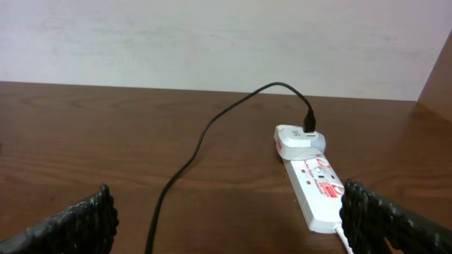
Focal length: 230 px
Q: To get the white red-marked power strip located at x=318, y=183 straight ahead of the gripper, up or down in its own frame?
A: down
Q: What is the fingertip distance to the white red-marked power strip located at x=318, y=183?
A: around 9.6 inches
